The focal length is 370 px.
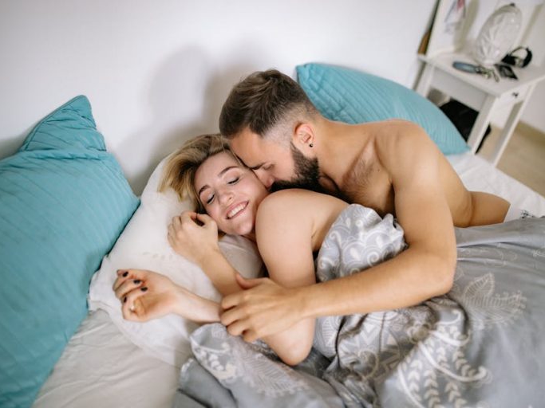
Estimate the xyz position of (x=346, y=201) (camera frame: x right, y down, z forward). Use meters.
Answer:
(0.23, -0.01, 1.15)

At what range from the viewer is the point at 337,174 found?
1.12 metres

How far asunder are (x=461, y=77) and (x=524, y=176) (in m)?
1.20

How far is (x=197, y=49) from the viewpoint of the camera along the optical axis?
120 cm

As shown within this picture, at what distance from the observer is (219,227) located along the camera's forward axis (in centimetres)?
112

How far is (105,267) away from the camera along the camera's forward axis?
2.91 ft

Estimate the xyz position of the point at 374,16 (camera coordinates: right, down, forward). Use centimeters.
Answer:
(45, -83, 165)

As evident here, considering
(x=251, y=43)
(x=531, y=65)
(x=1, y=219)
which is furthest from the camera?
(x=531, y=65)

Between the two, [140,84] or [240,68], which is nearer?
[140,84]

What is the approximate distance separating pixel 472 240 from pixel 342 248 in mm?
375

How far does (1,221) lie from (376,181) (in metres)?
0.88

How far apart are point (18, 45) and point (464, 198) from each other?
1302mm

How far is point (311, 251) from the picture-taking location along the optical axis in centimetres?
94

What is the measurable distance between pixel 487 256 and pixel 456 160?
2.81 feet

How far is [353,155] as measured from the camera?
1.08 metres

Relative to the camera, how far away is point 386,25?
5.70 ft

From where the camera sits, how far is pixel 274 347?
0.86 meters

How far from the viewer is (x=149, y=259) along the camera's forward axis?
3.14 ft

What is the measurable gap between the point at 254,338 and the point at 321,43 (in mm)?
1230

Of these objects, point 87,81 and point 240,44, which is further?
point 240,44

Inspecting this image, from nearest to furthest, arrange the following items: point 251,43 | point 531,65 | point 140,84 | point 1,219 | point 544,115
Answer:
point 1,219 → point 140,84 → point 251,43 → point 531,65 → point 544,115

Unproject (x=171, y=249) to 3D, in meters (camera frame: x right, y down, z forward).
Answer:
(-0.27, 0.12, 1.00)
